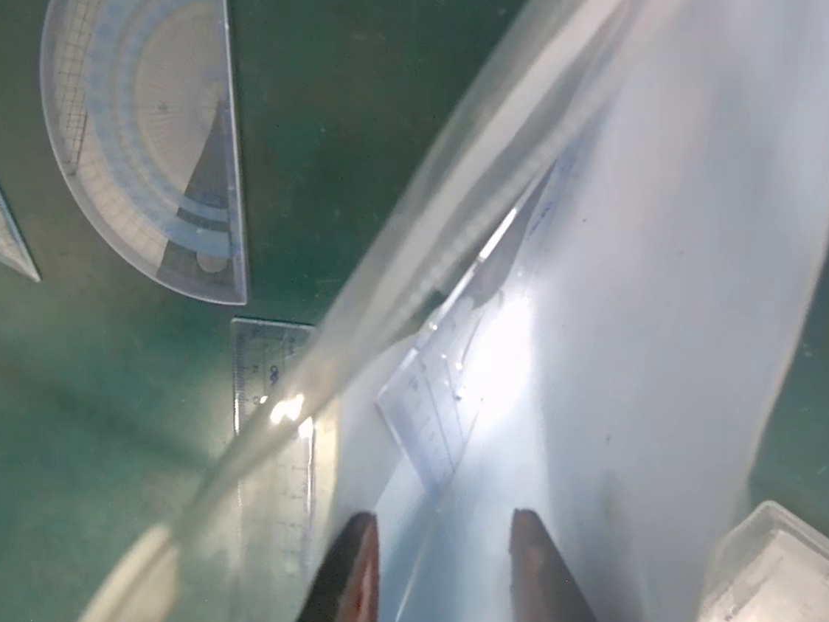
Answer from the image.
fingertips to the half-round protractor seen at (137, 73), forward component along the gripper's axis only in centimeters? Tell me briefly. Around 8.3 cm forward.
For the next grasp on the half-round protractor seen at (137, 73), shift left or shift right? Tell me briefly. Confirmed: left.
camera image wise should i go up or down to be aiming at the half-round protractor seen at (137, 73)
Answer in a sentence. Head up to aim at the half-round protractor seen at (137, 73).
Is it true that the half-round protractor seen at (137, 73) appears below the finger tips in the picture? No.
